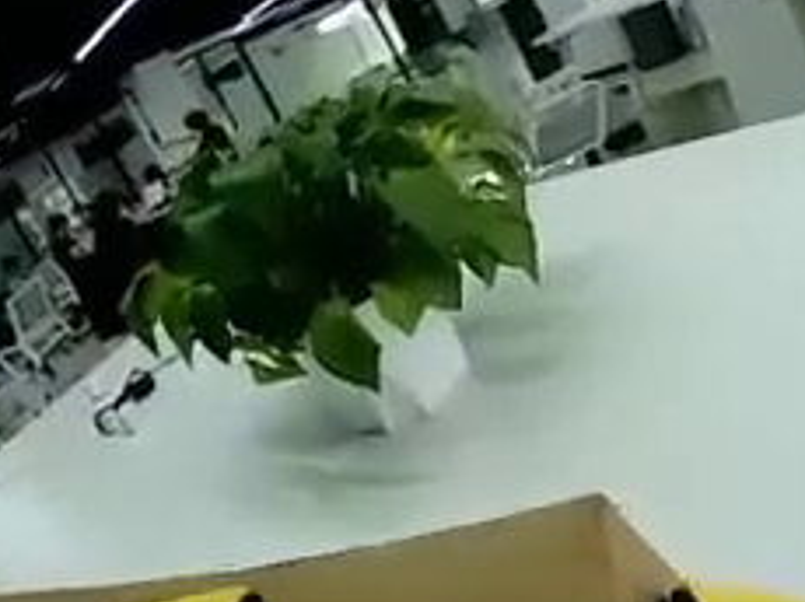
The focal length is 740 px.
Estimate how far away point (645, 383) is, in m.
0.544
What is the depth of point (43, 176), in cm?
547.9
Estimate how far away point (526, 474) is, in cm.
51.4
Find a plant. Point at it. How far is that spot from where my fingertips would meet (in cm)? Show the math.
Where the fingertips would meet: at (523, 574), depth ≈ 12.8 cm
Plant: at (383, 197), depth ≈ 53.1 cm
Forward = object depth − fingertip depth = 53.1 − 12.8 = 40.3 cm
Right of the fingertips ≈ -6.9 cm
Down from the fingertips ≈ -11.0 cm
Distance = √(forward² + right² + down²) = √(40.3² + (-6.9)² + (-11.0)²) = 42.3 cm
